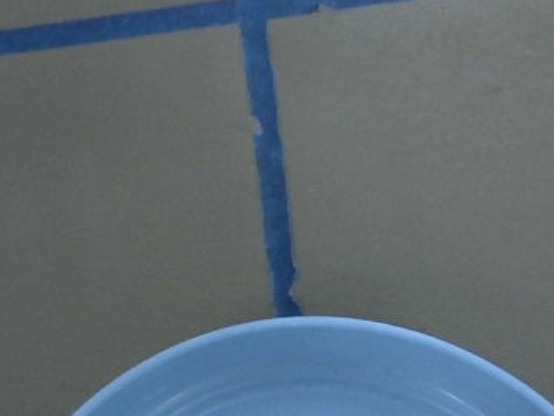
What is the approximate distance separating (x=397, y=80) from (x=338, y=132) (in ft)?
0.090

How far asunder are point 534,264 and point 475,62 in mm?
72

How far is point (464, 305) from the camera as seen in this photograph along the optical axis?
237 mm

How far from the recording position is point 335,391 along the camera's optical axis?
226 mm

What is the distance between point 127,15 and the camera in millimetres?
268

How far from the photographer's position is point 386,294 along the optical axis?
239mm

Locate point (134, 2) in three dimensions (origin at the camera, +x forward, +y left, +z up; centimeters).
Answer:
(26.9, 5.1, 7.3)

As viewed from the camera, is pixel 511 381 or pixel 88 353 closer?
pixel 511 381

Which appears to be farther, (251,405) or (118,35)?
(118,35)

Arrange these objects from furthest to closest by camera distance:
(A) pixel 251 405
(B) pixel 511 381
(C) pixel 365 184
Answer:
(C) pixel 365 184 > (A) pixel 251 405 > (B) pixel 511 381

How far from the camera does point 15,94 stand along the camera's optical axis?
26.3 cm

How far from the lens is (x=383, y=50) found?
0.858 feet

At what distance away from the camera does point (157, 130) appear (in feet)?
0.844

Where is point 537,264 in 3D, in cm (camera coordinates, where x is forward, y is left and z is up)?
(24.0, -8.5, -1.8)

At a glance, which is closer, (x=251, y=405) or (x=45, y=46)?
(x=251, y=405)

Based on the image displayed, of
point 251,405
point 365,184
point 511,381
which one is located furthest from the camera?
point 365,184

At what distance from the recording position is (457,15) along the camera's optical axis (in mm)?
264

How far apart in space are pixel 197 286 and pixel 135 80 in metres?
0.077

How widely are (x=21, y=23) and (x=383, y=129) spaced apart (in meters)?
0.135

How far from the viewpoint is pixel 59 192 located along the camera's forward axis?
25.3 centimetres

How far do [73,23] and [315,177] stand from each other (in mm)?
104

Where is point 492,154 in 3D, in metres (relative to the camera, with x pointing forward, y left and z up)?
(0.250, -0.072, 0.018)

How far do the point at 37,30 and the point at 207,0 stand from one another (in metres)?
0.062
